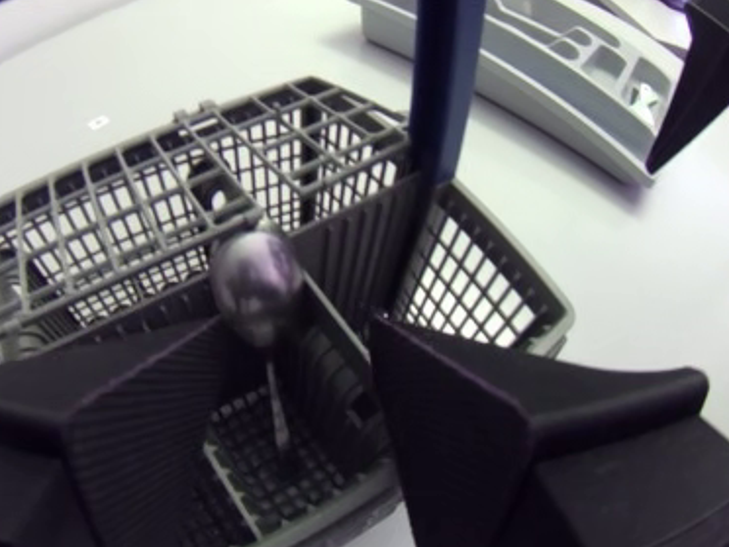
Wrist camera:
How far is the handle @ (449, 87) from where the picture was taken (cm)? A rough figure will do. Approx. 12 cm.
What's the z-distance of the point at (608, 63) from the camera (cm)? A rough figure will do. Approx. 44 cm.
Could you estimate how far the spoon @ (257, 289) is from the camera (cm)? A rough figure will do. Approx. 12 cm.
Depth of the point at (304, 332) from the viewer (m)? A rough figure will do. Approx. 0.14 m.
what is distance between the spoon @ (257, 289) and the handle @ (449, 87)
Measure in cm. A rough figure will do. Approx. 8 cm.
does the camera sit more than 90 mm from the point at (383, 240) Yep.
